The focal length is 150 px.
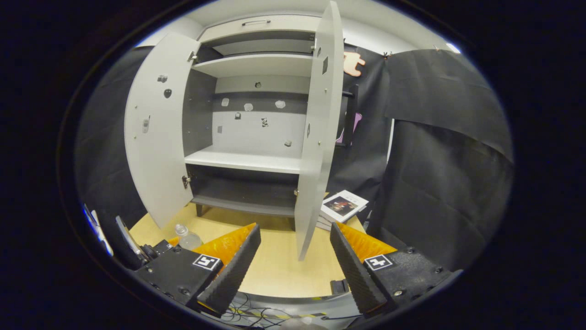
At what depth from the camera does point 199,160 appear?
0.480 m

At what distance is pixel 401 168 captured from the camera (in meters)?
0.771

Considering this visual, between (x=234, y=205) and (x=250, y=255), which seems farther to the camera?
(x=234, y=205)

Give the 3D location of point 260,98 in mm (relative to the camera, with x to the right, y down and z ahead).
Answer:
(-167, -394, 646)

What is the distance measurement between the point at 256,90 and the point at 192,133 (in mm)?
385

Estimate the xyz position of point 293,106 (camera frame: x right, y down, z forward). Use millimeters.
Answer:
(-2, -345, 668)

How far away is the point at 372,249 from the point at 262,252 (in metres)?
0.536

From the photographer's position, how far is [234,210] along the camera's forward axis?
573 millimetres

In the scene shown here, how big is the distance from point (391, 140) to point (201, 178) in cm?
130.0

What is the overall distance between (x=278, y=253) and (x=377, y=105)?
118.6 centimetres

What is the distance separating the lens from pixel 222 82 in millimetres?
582

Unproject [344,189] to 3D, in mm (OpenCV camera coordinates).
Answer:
(402, 187, 1117)

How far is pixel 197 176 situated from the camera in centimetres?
58.4

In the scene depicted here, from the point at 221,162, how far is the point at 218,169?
0.977ft

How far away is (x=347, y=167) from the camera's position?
41.21 inches

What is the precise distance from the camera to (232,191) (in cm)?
67.5

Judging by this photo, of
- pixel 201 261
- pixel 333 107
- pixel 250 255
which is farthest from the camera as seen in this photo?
pixel 333 107

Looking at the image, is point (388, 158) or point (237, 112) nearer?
point (237, 112)

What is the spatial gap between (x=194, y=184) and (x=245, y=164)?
1.025 feet

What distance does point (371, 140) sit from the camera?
0.965 meters

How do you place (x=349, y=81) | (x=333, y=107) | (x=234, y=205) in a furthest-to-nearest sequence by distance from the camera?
(x=349, y=81)
(x=234, y=205)
(x=333, y=107)

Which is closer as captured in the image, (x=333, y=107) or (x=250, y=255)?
(x=250, y=255)

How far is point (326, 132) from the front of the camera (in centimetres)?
20.1
